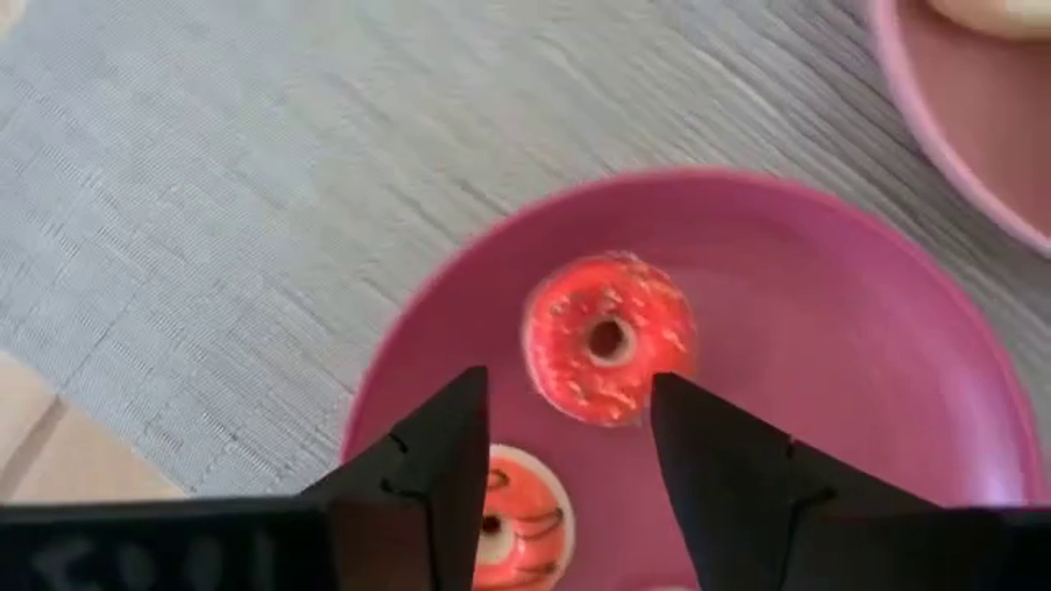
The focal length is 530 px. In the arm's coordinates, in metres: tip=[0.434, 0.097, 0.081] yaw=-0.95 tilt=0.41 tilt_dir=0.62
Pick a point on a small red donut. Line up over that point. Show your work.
Small red donut: pixel (608, 335)
Going straight down, the gripper lands at: (563, 372)
Gap right in the picture ~ 0.015 m
Gap up in the picture ~ 0.012 m
Picture right, in the arm's axes = (cos(yaw), sin(yaw)) = (cos(-0.95), sin(-0.95)) = (0.582, -0.813)
Picture up, in the arm's axes = (-sin(yaw), cos(yaw)) = (0.813, 0.582)
Move = gap right * picture right + gap up * picture up = 0.015 * (0.582, -0.813) + 0.012 * (0.813, 0.582) = (0.018, -0.005) m
New position = tip + move = (0.434, 0.097) + (0.018, -0.005) = (0.452, 0.092) m
Length of the move = sqrt(0.018**2 + (-0.005)**2) = 0.019 m
Lined up before the move (within 0.02 m)? 0.019 < 0.02, so yes
